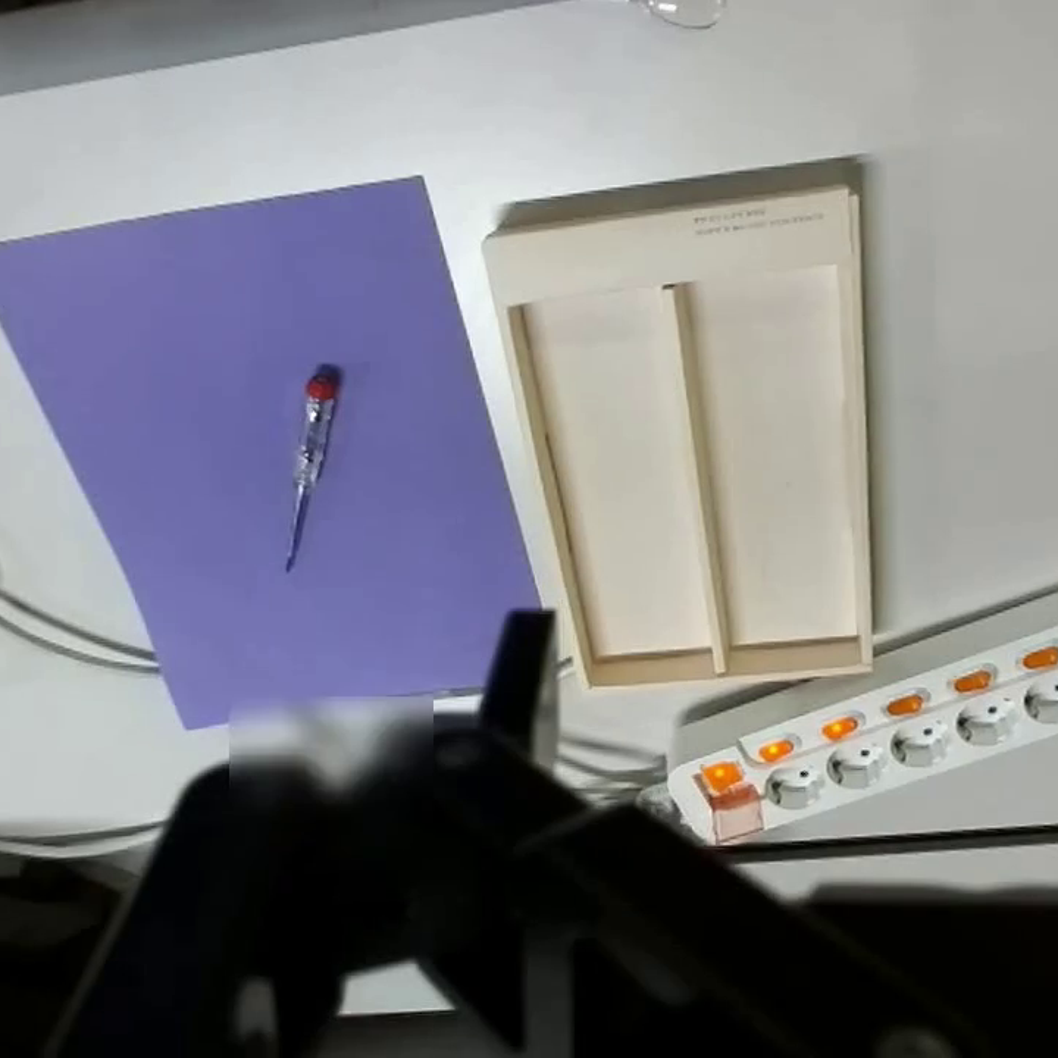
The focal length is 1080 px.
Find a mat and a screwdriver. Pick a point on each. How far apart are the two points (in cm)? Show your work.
Mat: pixel (147, 324), depth ≈ 59.8 cm
Screwdriver: pixel (313, 438), depth ≈ 62.5 cm
Offset across the image ≈ 10.4 cm
Depth offset = 62.5 − 59.8 = 2.7 cm
Straight-line distance = √(offset across the image² + depth offset²) = √(10.4² + 2.7²) = 10.7 cm
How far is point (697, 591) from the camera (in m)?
0.663
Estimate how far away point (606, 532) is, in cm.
65.0
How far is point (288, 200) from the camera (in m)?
0.560
